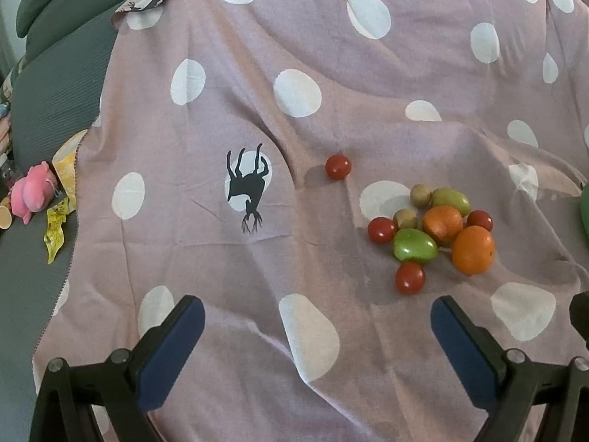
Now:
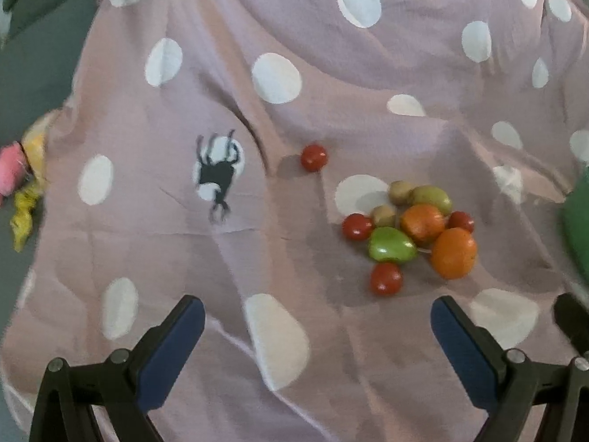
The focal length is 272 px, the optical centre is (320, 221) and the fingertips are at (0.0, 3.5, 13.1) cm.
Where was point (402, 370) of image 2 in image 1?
[427, 361]
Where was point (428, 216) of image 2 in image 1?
[447, 216]
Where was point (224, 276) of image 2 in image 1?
[259, 281]
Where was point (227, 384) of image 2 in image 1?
[262, 380]
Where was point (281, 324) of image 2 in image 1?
[312, 322]
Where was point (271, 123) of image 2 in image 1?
[296, 136]
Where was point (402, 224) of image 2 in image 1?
[424, 226]
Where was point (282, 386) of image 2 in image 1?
[314, 378]
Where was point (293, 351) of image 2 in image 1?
[325, 347]
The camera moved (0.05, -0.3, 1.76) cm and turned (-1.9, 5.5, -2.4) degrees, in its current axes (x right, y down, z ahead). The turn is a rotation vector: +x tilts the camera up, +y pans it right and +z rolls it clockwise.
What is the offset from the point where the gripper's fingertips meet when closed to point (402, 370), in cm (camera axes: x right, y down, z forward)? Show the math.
In image 1: (427, 361)
Lens distortion: too large to triangulate
Depth by eye ≈ 16.2 cm
Right of the camera ≈ 5.7 cm
Down from the camera ≈ 10.3 cm
Offset = (right, down, depth) − fingertips = (5.7, 10.3, 16.2) − (0.0, 3.5, 13.1) = (5.7, 6.8, 3.1) cm
Between the fingers? no
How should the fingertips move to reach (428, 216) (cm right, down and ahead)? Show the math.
In image 1: (447, 216)
Lens distortion: too large to triangulate
Depth by eye ≈ 23.4 cm
Right of the camera ≈ 9.8 cm
Down from the camera ≈ -0.5 cm
Offset = (right, down, depth) − fingertips = (9.8, -0.5, 23.4) − (0.0, 3.5, 13.1) = (9.8, -4.0, 10.3) cm
Between the fingers? no
